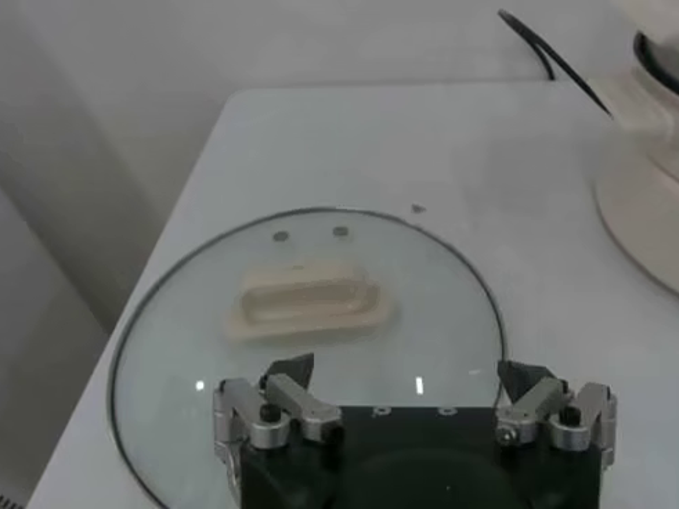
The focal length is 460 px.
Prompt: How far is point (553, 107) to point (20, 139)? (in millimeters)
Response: 758 mm

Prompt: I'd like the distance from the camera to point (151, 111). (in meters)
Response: 0.673 m

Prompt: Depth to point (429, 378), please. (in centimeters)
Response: 31.0 cm

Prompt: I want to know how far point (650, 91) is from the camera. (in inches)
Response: 11.9 in

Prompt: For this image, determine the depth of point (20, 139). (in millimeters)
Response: 711 mm

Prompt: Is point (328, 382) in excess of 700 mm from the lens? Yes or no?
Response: no

